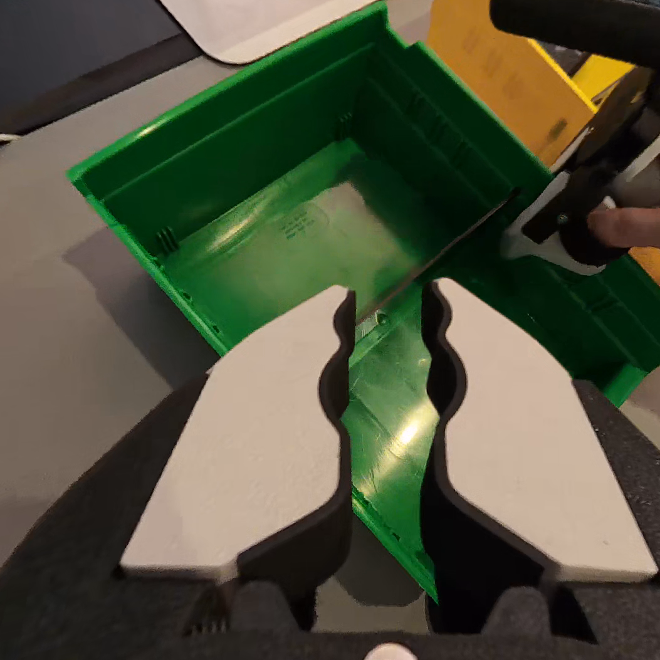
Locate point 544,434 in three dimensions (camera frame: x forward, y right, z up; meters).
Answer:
(0.079, 0.035, -0.017)

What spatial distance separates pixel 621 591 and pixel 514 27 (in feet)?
0.79

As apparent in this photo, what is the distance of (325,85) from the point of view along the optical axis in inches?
12.86

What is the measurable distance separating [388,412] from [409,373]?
31 millimetres

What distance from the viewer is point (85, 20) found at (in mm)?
402

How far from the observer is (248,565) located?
6.6 centimetres

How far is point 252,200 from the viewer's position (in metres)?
0.37

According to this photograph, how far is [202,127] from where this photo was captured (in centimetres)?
28.6

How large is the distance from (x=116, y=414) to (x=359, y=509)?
0.586 ft

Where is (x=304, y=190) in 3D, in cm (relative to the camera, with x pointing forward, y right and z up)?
(38.0, -1.5, 10.5)

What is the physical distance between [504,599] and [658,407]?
0.39 m

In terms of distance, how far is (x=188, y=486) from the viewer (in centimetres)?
7.6

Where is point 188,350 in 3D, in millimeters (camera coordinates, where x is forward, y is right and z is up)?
(343, -88, -12)

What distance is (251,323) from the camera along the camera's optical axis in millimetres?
348

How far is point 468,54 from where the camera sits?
14.55 inches

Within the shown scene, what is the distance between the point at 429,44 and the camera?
1.323 feet
